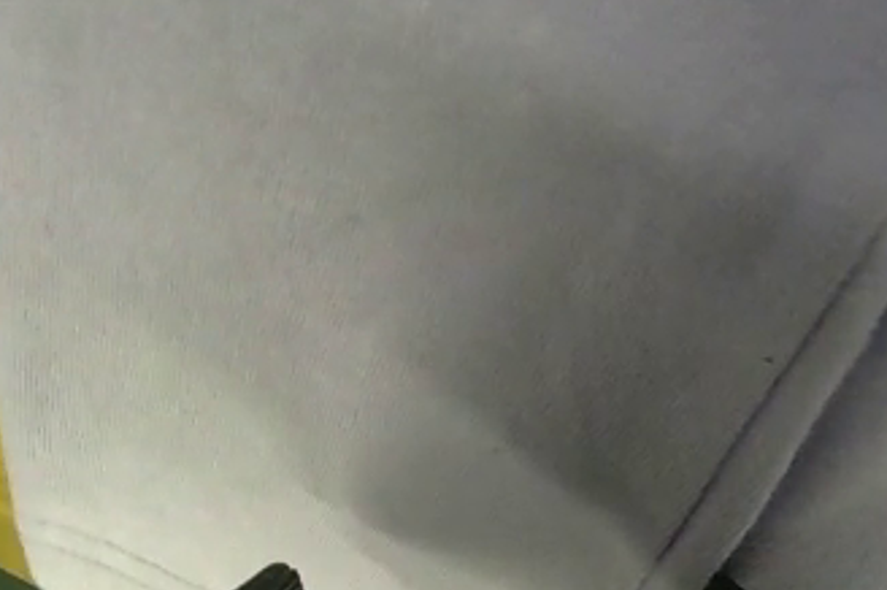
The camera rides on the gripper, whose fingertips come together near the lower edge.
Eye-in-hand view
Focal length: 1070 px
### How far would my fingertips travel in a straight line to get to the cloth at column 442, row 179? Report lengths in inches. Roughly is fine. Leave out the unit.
2

